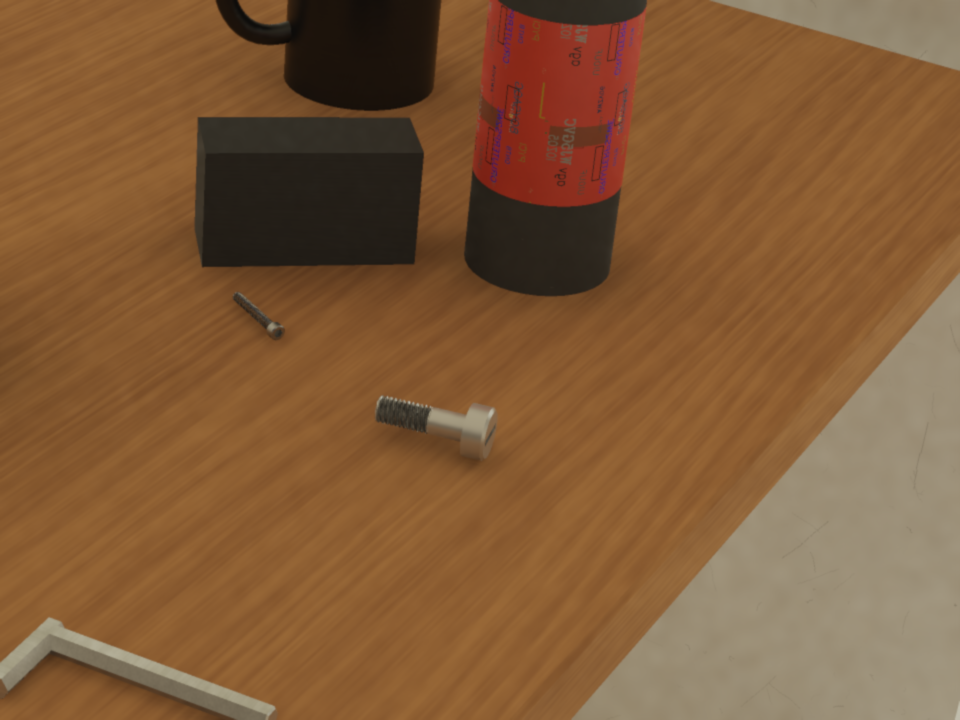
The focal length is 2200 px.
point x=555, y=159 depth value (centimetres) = 84.3
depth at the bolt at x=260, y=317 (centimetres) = 82.9
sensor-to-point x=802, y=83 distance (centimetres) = 108.7
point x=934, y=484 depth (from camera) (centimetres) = 128.2
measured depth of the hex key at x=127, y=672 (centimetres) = 64.1
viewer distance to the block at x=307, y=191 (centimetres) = 86.0
